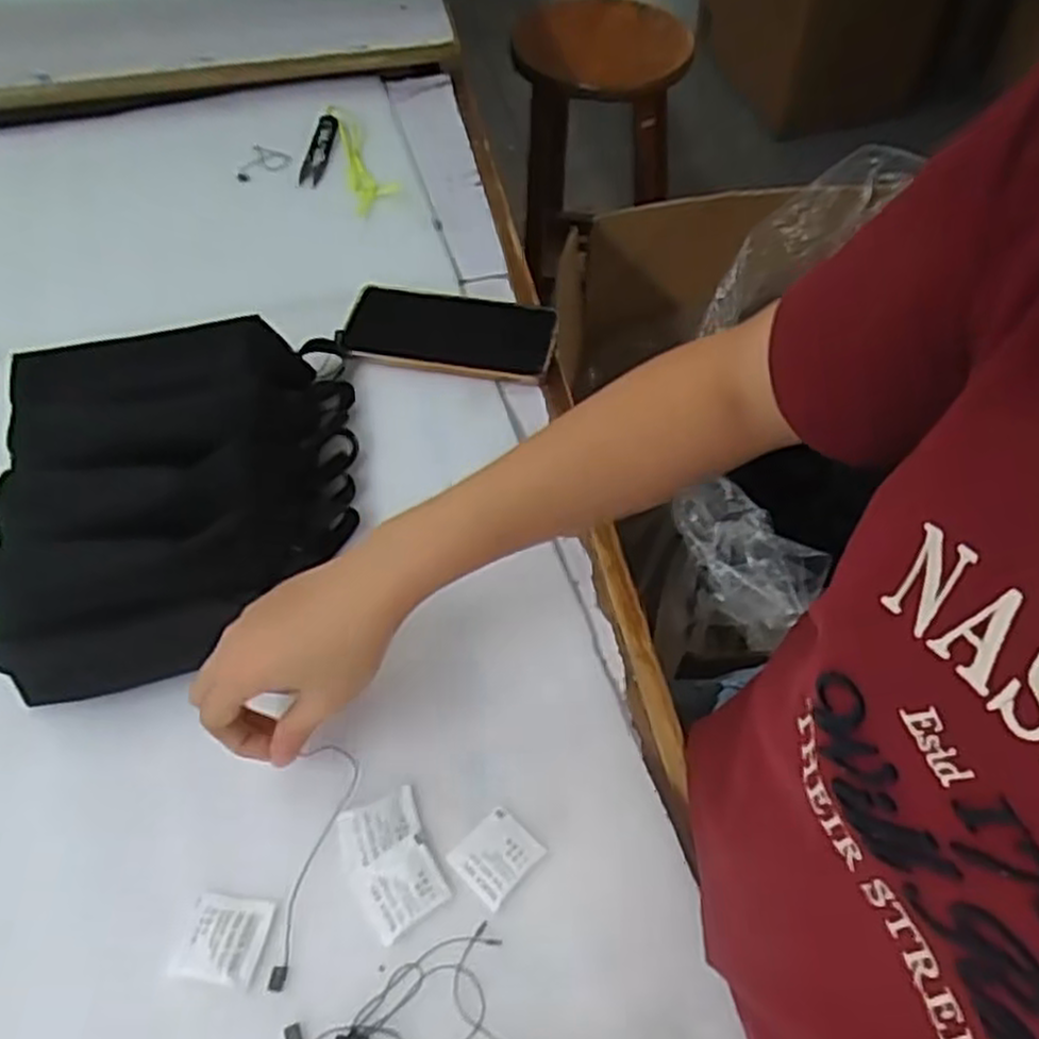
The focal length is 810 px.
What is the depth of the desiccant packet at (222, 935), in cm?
40.8
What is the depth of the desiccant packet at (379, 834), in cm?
43.8
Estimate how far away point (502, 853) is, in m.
0.428
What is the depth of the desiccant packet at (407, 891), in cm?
42.1
